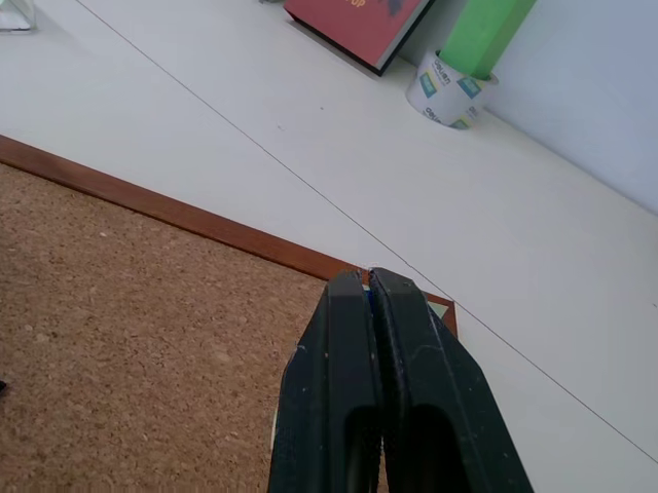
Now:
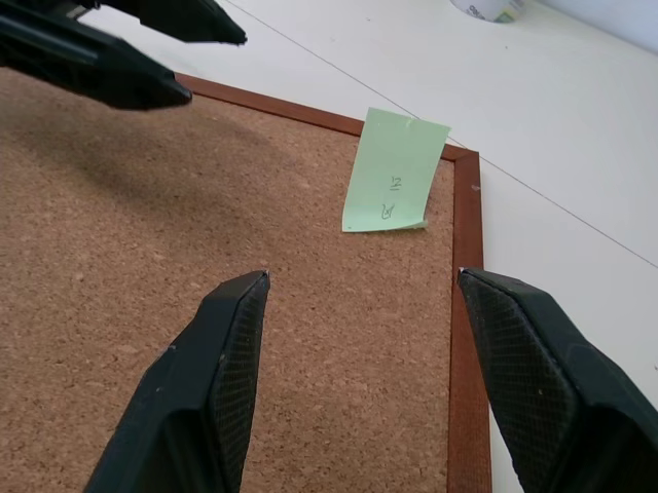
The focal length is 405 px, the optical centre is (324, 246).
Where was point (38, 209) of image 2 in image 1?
out of view
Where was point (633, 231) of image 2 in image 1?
[628, 411]
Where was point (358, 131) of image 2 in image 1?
[306, 266]
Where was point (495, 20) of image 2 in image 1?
[450, 125]
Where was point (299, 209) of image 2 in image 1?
[208, 403]
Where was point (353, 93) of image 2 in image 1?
[302, 203]
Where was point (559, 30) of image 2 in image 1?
[515, 145]
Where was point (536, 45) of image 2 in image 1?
[495, 159]
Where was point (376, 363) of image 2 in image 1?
out of view
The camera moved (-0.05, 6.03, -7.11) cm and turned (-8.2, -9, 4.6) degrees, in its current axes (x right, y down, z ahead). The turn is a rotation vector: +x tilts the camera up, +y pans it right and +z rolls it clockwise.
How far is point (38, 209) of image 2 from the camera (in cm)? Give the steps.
In image 1: out of view, so can't triangulate
Estimated depth ≈ 20.3 cm
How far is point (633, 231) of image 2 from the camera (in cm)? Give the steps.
In image 1: (628, 411)
Lens distortion: small
Corrected for the turn = (628, 411) rotated by (8.2, 9, -4.6) degrees = (735, 336)
Disparity in y = 336 − 231 = 105 px
Pixels from centre = 336 − 246 = 90 px
Depth = (focal length × move down − pixels from centre × move ahead) ÷ disparity = (405 × 6.03 − 90 × (-7.11)) ÷ 105 = (2442.15 − (-639.9)) ÷ 105 = 3082.05 ÷ 105 = 29.4 cm
